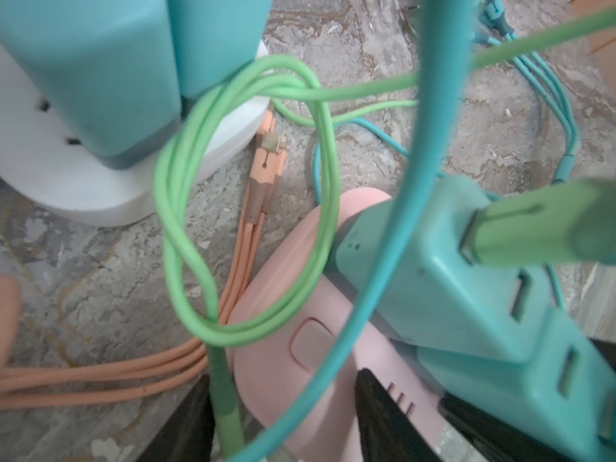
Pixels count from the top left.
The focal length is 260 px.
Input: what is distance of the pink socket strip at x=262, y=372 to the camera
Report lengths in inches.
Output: 3.4 in.
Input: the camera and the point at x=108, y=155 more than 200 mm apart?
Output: No.
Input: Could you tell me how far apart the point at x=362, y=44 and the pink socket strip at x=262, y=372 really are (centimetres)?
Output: 18.3 cm.
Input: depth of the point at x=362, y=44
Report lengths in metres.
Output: 0.170 m.
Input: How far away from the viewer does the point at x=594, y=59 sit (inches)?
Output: 12.5 in.
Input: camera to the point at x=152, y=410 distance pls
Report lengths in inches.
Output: 3.7 in.
